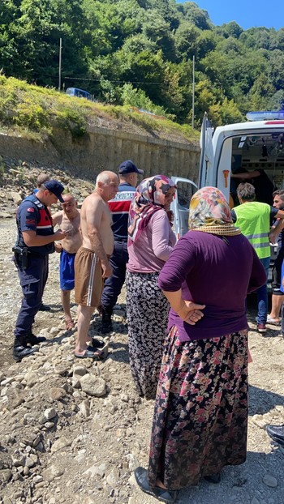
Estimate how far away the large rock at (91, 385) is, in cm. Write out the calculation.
Edges: (80, 385), (106, 385)
Real size ≈ 21.0 cm
Size in pixels = 106 − 80 = 26 px
Focal length ≈ 390 px
Distance = focal length × real size ÷ size in pixels = 390 × 21.0 ÷ 26 = 315.0 cm
